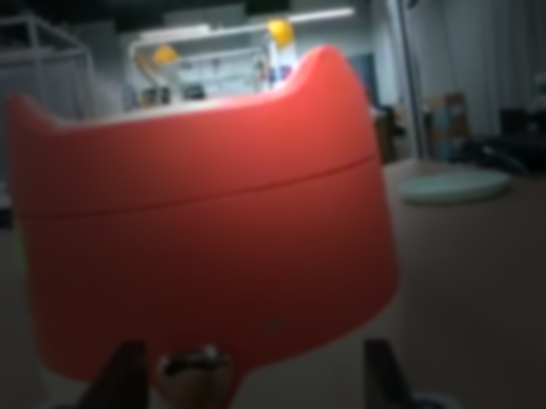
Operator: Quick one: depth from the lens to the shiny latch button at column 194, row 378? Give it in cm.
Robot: 16.6 cm
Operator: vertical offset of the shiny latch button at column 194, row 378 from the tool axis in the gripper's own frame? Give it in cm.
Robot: down: 1.4 cm
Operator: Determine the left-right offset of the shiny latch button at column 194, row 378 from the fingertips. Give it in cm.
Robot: left: 2.2 cm
